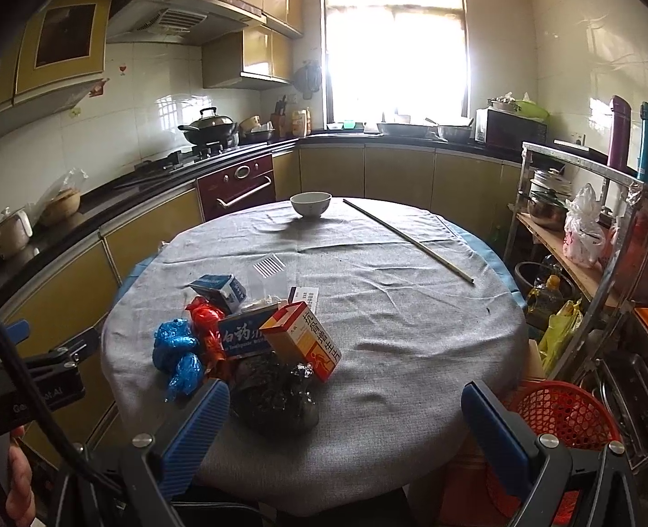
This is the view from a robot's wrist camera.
**Question:** For my depth test, please say which of the long stick at pixel (x=408, y=238) and the spot at pixel (x=322, y=347) is the farther object.
**Answer:** the long stick at pixel (x=408, y=238)

**Question:** For the log: distance between the long stick at pixel (x=408, y=238) and the spot at pixel (x=352, y=129)? Give it in centimeters.
**Answer:** 180 cm

**Question:** Is the spot at pixel (x=541, y=404) nearer the camera than the spot at pixel (x=439, y=123), or is it the reverse?
**Answer:** the spot at pixel (x=541, y=404)

**Question:** Identify the one closer to the camera: the spot at pixel (x=442, y=210) or the spot at pixel (x=352, y=129).
**Answer:** the spot at pixel (x=442, y=210)

**Question:** What is the true 3D distance from the spot at pixel (x=439, y=123) to the spot at pixel (x=570, y=187)? Give it in centimeters.
**Answer:** 100 cm

**Question:** How far back from the lens is the spot at pixel (x=570, y=187)? Give it in centimeters.
**Answer:** 99 cm

